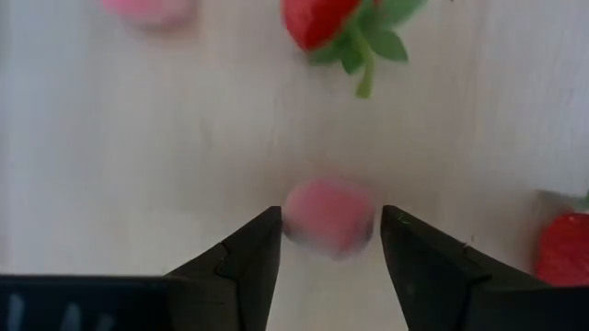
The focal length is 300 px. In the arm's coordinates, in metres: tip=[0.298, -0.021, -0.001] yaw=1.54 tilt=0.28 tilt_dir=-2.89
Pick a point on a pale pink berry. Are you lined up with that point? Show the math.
Pale pink berry: at (329, 213)
Spot straight below the gripper: (324, 220)
Offset right in the picture ≈ 0.002 m
Offset up in the picture ≈ 0.002 m
Picture right, in the arm's axes = (cos(yaw), sin(yaw)) = (cos(1.54), sin(1.54)) = (0.031, 1.000)
Picture up, in the arm's axes = (-sin(yaw), cos(yaw)) = (-1.000, 0.031)
Move = offset right * picture right + offset up * picture up = 0.002 * (0.031, 1.000) + 0.002 * (-1.000, 0.031) = (-0.002, 0.002) m
New position = tip + move = (0.298, -0.021) + (-0.002, 0.002) = (0.296, -0.019) m
Distance to move = sqrt((-0.002)^2 + 0.002^2) = 0.003 m
Lined up (within 0.02 m)? 0.003 < 0.02, so yes
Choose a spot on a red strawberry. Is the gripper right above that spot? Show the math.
Red strawberry: at (317, 18)
Spot straight below the gripper: (324, 220)
Offset right in the picture ≈ -0.002 m
Offset up in the picture ≈ 0.064 m
Picture right, in the arm's axes = (cos(yaw), sin(yaw)) = (cos(1.54), sin(1.54)) = (0.031, 1.000)
Picture up, in the arm's axes = (-sin(yaw), cos(yaw)) = (-1.000, 0.031)
Move = offset right * picture right + offset up * picture up = -0.002 * (0.031, 1.000) + 0.064 * (-1.000, 0.031) = (-0.064, 0.000) m
New position = tip + move = (0.298, -0.021) + (-0.064, 0.000) = (0.234, -0.021) m
Distance to move = sqrt((-0.064)^2 + 0.000^2) = 0.064 m
Lined up (within 0.02 m)? 0.064 >= 0.02, so no
